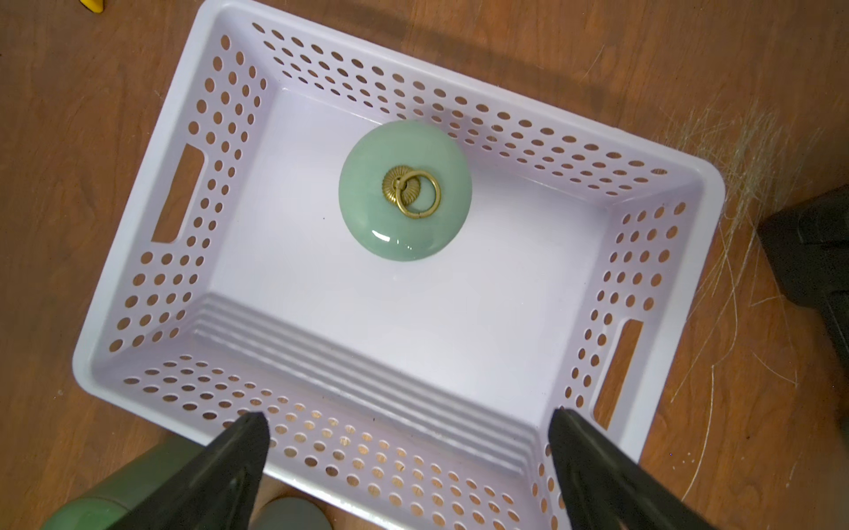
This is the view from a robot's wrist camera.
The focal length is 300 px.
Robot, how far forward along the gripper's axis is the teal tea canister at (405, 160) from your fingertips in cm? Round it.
11 centimetres
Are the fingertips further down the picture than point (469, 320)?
Yes
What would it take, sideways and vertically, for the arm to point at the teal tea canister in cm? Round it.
Left: 0 centimetres and up: 6 centimetres
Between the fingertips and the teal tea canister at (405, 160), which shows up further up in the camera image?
The teal tea canister at (405, 160)
